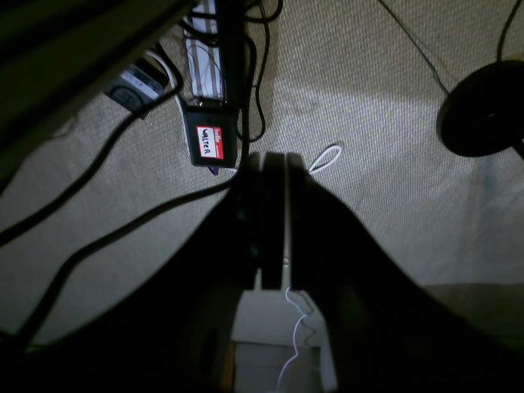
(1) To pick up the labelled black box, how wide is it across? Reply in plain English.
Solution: Measured across, the labelled black box comes to 4.1 inches.
